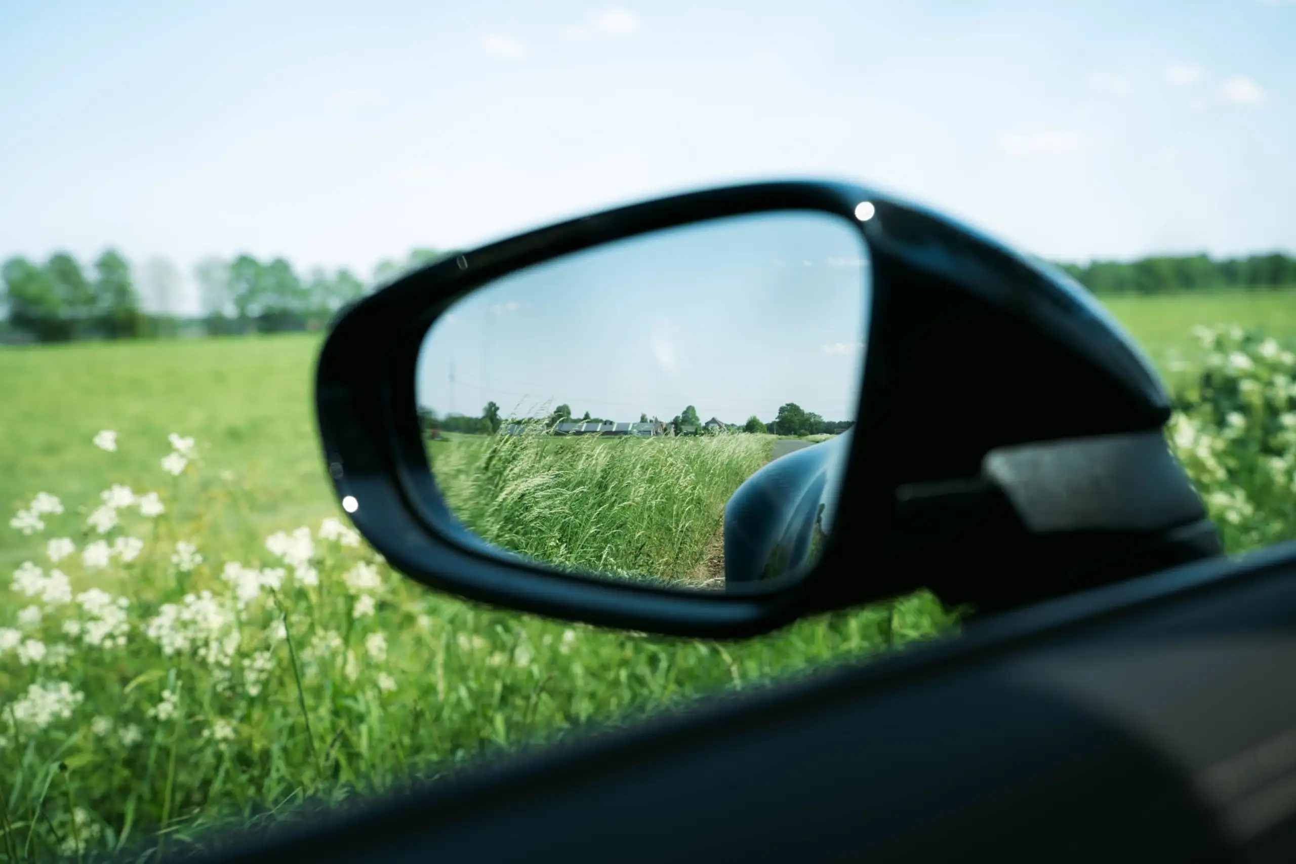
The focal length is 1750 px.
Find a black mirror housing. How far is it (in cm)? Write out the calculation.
Position in the image: (906, 441)
Edges: (323, 427), (1159, 434)
Size in the image = sqrt((1159 - 323)^2 + (434 - 427)^2) = 836 px
Actual size: about 23.2 cm
Depth = focal length * actual size / size in the image = 1750 * 23.2 / 836 = 48.6 cm
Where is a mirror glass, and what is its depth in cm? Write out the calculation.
Position in the image: (657, 402)
Edges: (432, 468), (863, 339)
Size in the image = sqrt((863 - 432)^2 + (468 - 339)^2) = 450 px
Actual size: about 14.6 cm
Depth = focal length * actual size / size in the image = 1750 * 14.6 / 450 = 56.8 cm
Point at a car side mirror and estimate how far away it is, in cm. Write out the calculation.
Position in the image: (725, 499)
Edges: (316, 402), (1159, 427)
Size in the image = sqrt((1159 - 316)^2 + (427 - 402)^2) = 843 px
Actual size: about 25.9 cm
Depth = focal length * actual size / size in the image = 1750 * 25.9 / 843 = 53.8 cm
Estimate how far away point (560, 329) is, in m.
0.61
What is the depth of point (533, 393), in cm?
59.5
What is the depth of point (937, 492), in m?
0.47
